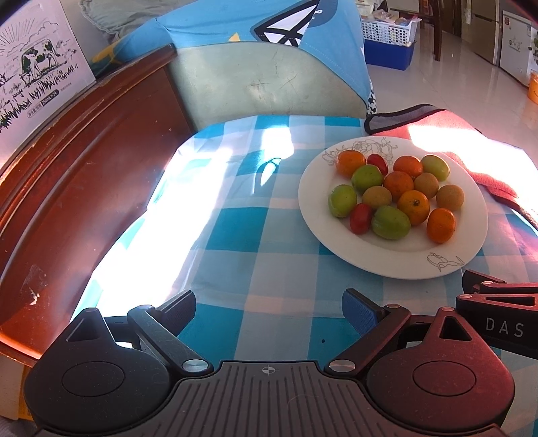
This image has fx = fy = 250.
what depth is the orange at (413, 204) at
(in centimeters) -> About 19.4 centimeters.
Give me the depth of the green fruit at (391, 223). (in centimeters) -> About 19.3 centimeters.
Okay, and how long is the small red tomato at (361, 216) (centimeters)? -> About 2.8 centimeters.
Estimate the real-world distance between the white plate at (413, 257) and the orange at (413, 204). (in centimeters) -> About 4.7 centimeters.
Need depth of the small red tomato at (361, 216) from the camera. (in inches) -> About 8.3 inches.
